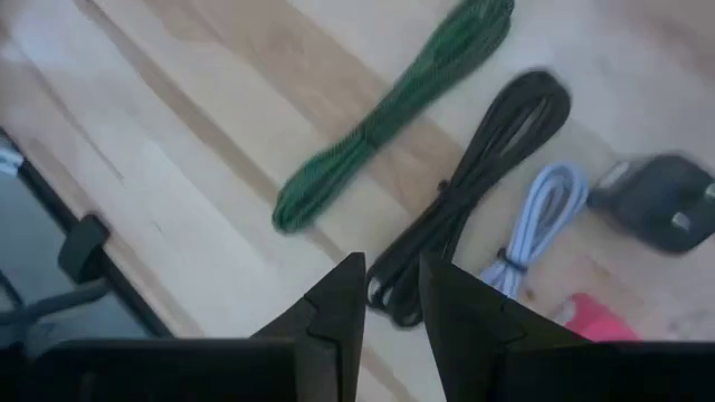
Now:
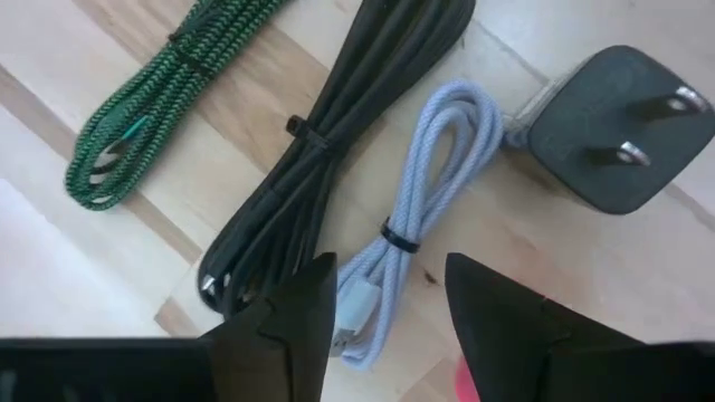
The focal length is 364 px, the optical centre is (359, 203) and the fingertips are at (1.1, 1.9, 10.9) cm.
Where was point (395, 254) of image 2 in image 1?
[511, 273]
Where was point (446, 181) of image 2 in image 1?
[545, 226]
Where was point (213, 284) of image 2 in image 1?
[377, 289]
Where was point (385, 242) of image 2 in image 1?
[504, 265]
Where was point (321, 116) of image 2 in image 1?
[460, 181]
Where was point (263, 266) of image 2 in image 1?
[414, 283]
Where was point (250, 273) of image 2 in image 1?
[406, 283]
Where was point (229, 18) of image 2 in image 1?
[399, 113]
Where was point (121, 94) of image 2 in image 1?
[320, 160]
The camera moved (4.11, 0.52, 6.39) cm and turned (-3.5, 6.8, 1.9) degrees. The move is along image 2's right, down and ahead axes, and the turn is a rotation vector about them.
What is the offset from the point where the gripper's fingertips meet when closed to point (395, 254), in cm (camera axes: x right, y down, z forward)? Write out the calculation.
Same point in image 1: (511, 273)
Lens distortion: small
With the camera's turn undone = (511, 273) rotated by (3.5, -6.8, -1.9) degrees = (463, 244)
Disparity in x = 463 - 395 = 68 px
Pixels from centre = 463 - 359 = 104 px
Depth = (focal length * move right - pixels from centre * move ahead) / disparity = (364 * 4.11 - 104 * 6.39) / 68 = (1496.04 - 664.56) / 68 = 831.48 / 68 = 12.2 cm
Right of the camera = (x - centre x) * depth / focal length = (395 - 359) * 12.2 / 364 = 1.2 cm
Down from the camera = (y - centre y) * depth / focal length = (254 - 203) * 12.2 / 364 = 1.7 cm
Offset = (right, down, depth) - fingertips = (1.2, 1.7, 12.2) - (1.1, 1.9, 10.9) = (0.1, -0.2, 1.3) cm
Would the fingertips close on that exact spot? maybe
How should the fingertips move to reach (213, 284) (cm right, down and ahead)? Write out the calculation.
Same point in image 1: (377, 289)
Lens distortion: small
With the camera's turn undone = (377, 289) rotated by (3.5, -6.8, -1.9) degrees = (336, 266)
Disparity in x = 336 - 213 = 123 px
Pixels from centre = 336 - 359 = -23 px
Depth = (focal length * move right - pixels from centre * move ahead) / disparity = (364 * 4.11 - (-23) * 6.39) / 123 = (1496.04 - (-146.97)) / 123 = 1643.01 / 123 = 13.4 cm
Right of the camera = (x - centre x) * depth / focal length = (213 - 359) * 13.4 / 364 = -5.4 cm
Down from the camera = (y - centre y) * depth / focal length = (284 - 203) * 13.4 / 364 = 3.0 cm
Offset = (right, down, depth) - fingertips = (-5.4, 3.0, 13.4) - (1.1, 1.9, 10.9) = (-6.5, 1.1, 2.5) cm
Would the fingertips close on that exact spot? no
